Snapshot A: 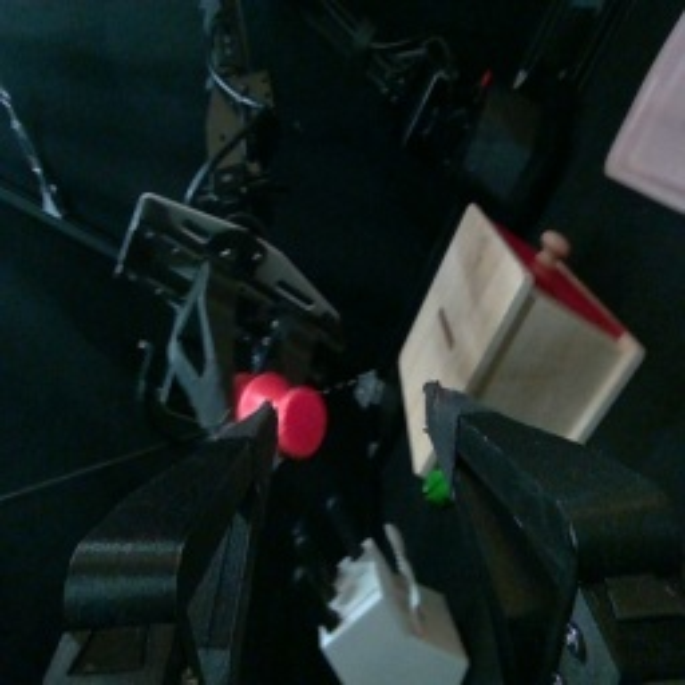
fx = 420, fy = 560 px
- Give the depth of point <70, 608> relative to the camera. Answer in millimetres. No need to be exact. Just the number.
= 68
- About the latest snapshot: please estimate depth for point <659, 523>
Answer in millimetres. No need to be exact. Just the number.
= 72
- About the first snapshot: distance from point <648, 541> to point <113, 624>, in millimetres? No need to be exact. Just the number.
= 91
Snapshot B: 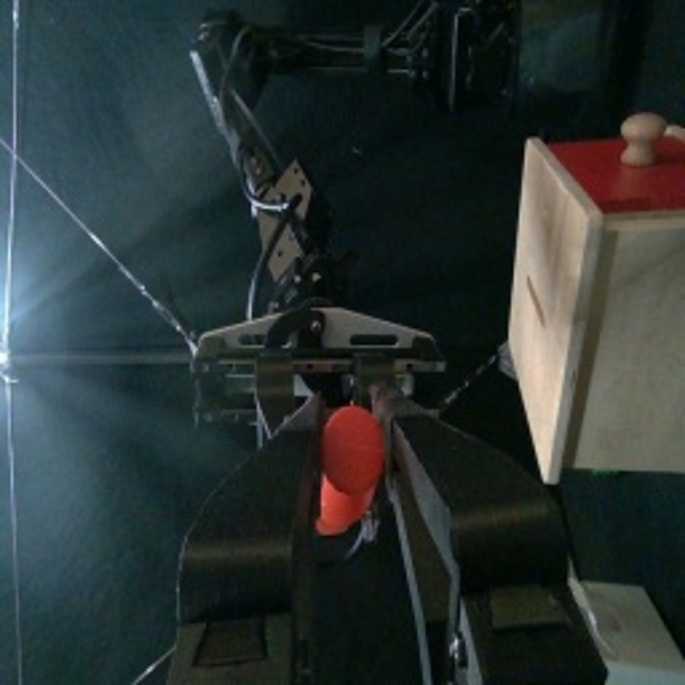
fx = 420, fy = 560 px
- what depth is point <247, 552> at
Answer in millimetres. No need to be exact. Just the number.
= 70
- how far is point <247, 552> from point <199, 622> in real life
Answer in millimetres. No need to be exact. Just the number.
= 11
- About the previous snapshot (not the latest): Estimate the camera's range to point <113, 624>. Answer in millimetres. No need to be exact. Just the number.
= 69
